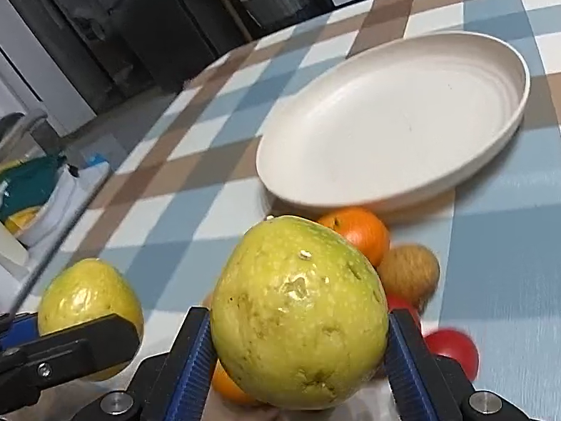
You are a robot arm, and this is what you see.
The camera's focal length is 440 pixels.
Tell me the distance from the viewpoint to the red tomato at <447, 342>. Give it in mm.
That's 144mm.

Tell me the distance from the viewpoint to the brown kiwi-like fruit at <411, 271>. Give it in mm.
That's 179mm.

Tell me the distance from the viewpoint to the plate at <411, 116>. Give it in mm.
That's 301mm.

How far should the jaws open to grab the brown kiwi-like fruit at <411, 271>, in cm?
About 2.6cm across.

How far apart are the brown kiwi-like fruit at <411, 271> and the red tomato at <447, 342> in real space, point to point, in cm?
4.2cm or so.

